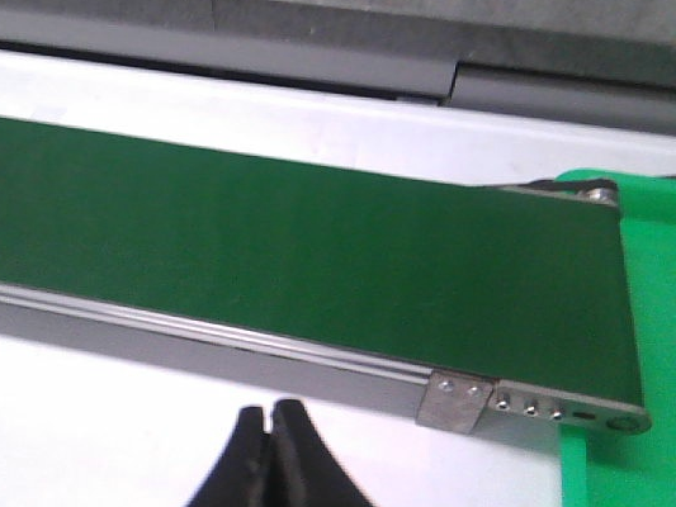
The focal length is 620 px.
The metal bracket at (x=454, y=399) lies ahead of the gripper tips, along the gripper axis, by 0.218 metres.
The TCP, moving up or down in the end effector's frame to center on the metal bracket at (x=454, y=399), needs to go 0.121 metres down.
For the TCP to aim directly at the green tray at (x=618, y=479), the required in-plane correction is 0.203 metres right and 0.170 metres down.
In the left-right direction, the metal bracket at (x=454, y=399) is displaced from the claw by 0.104 metres right.
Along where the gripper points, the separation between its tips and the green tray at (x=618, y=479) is 0.211 metres.
